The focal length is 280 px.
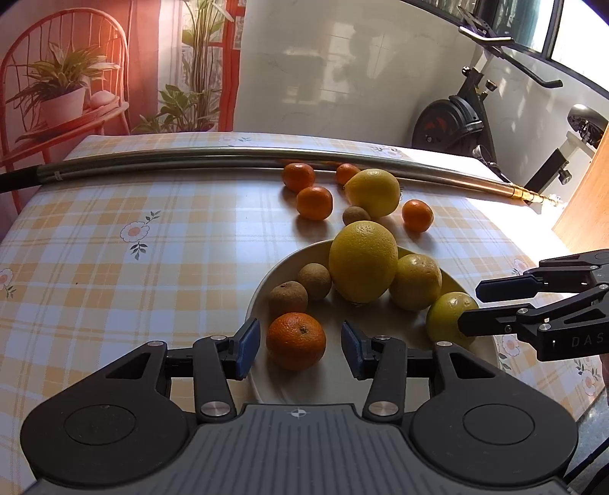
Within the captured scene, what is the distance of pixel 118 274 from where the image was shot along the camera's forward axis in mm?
208

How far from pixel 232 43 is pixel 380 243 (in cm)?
107.4

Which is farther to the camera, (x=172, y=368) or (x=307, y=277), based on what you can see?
(x=307, y=277)

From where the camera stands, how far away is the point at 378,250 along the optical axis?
198 mm

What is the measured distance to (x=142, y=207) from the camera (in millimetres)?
273

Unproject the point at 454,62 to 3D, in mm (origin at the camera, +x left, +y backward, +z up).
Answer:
(-877, -1146, 1096)

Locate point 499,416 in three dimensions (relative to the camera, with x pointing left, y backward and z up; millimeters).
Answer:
(-47, -46, -37)

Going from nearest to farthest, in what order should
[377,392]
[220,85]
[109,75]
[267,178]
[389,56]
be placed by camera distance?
[377,392], [267,178], [109,75], [220,85], [389,56]

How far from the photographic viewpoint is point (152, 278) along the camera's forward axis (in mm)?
213

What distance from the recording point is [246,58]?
1.06 m

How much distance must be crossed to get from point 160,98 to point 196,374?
0.98 meters

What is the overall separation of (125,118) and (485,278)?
0.98 m

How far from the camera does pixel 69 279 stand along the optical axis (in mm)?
192

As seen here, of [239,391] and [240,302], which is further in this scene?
[240,302]

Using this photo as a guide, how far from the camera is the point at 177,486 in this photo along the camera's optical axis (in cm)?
3.4

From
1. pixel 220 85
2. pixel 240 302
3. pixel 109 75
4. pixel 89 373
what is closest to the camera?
pixel 89 373

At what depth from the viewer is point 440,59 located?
1142 mm

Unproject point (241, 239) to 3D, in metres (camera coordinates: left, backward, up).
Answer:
(0.054, -0.263, 0.016)

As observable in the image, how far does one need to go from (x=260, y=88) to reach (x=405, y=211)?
1201 mm

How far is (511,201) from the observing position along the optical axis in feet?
1.50

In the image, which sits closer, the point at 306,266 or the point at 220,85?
the point at 306,266

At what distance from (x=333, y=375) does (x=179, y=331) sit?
112mm

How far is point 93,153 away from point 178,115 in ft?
2.02
